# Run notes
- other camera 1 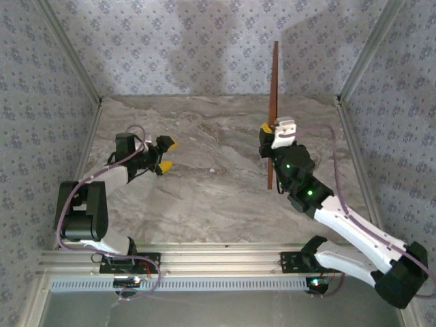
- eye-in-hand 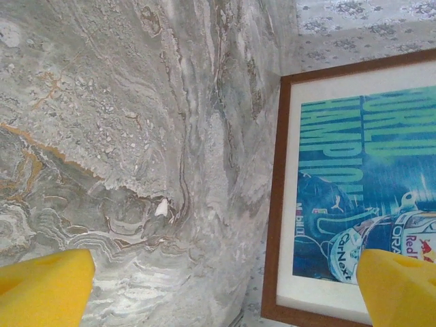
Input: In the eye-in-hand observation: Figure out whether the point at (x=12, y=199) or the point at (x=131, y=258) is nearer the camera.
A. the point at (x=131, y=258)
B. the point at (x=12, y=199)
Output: B
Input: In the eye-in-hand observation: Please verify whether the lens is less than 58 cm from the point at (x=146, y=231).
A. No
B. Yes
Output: B
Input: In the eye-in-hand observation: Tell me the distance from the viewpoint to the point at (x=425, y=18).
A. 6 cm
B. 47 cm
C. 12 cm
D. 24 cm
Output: B
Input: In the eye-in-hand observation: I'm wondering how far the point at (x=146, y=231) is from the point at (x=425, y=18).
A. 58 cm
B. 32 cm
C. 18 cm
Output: A
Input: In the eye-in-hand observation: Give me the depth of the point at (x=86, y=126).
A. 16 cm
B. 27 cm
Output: A
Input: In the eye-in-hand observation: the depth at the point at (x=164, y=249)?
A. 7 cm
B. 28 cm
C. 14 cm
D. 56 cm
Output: B
